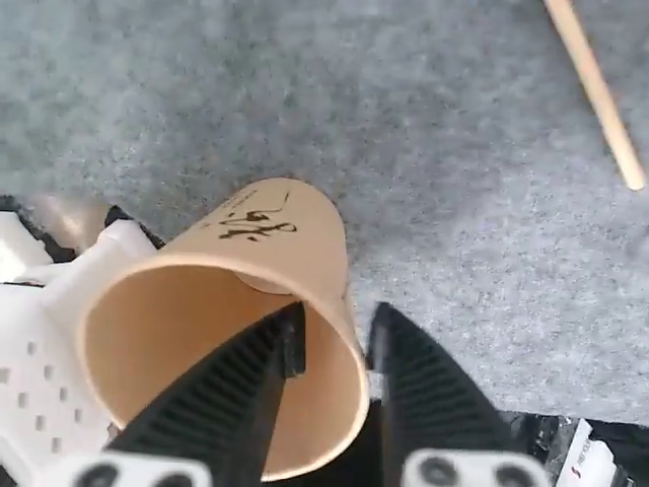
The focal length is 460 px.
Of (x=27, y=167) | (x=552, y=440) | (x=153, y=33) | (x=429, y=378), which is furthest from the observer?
(x=552, y=440)

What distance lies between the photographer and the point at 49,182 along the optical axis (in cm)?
19.0

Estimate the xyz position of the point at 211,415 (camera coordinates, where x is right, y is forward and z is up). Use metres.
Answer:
(-0.024, 0.090, -0.034)

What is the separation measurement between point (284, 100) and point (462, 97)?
2.53 inches

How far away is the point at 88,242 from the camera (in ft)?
0.664

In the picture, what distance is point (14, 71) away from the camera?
6.73 inches

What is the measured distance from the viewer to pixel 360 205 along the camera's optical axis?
0.604 feet

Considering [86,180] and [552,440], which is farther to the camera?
[552,440]

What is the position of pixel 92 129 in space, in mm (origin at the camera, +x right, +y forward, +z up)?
(-94, 179, 45)

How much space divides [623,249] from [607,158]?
0.039 metres

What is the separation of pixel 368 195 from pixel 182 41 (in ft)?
0.287

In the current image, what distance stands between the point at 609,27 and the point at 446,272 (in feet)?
0.339

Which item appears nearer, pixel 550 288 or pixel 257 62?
pixel 257 62

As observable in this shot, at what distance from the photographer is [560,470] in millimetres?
1050

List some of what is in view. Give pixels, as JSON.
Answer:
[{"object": "paper cup", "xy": [255, 255]}]

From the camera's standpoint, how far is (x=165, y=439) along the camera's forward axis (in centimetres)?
8.3

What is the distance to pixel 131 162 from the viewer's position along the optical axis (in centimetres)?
18.4

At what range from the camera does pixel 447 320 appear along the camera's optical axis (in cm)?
20.5
